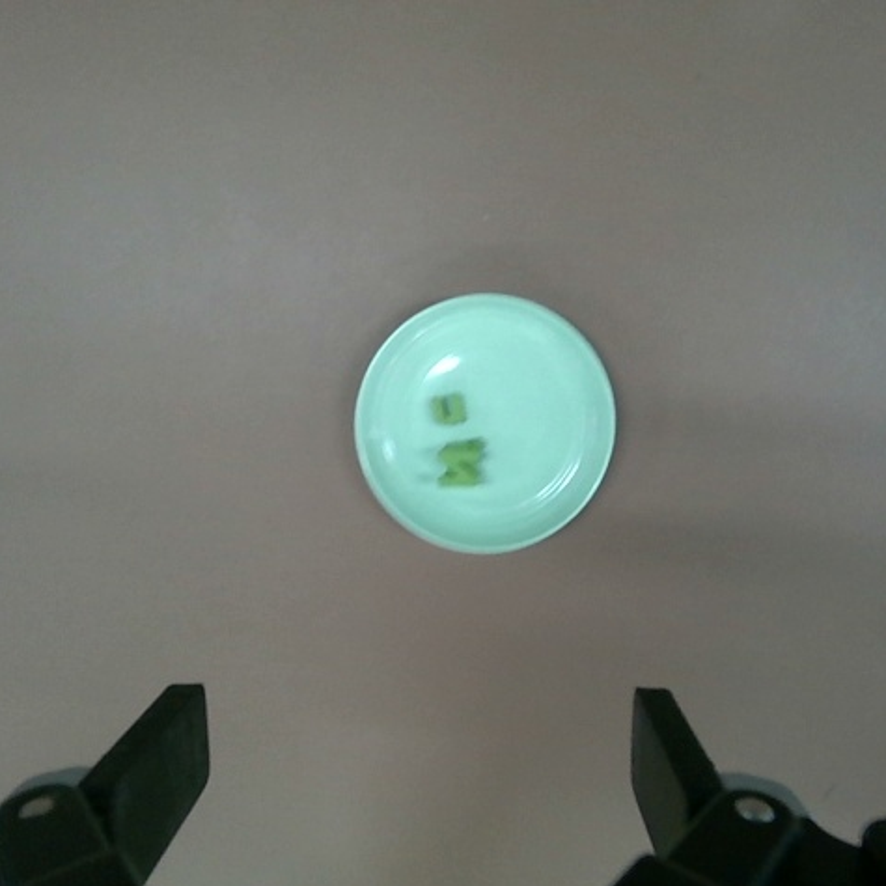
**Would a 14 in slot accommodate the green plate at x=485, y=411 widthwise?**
Yes.

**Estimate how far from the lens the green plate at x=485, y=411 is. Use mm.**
It's 578 mm away.

